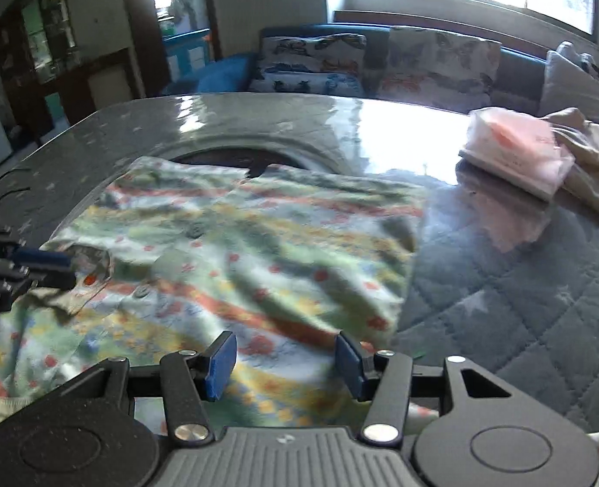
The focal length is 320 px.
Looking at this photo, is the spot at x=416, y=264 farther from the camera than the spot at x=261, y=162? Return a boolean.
False
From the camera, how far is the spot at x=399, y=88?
Roughly 151.0cm.
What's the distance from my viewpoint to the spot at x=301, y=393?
14.9cm from the camera.
